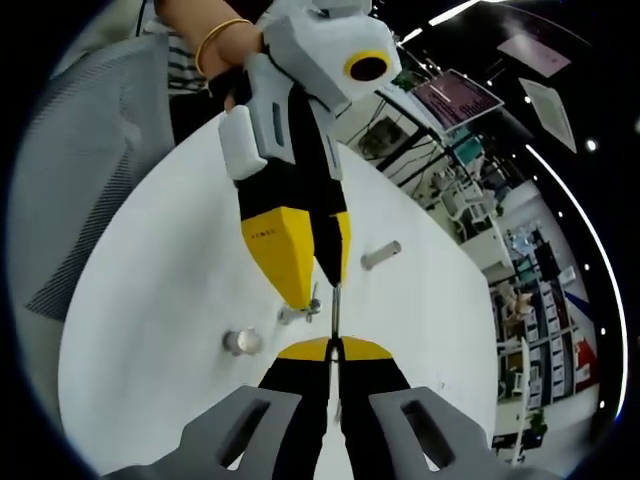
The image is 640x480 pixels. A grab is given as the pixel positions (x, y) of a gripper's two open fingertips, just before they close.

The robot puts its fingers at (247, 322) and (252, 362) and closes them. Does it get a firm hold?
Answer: Yes

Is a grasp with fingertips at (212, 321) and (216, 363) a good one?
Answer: No

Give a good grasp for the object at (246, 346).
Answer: [[238, 318], [244, 366]]

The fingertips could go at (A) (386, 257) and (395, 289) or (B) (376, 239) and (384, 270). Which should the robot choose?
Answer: B

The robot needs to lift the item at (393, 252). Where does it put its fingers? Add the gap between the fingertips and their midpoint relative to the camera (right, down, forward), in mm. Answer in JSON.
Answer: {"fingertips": [[375, 242], [388, 266]], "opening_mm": 40, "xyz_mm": [77, 15, 310]}

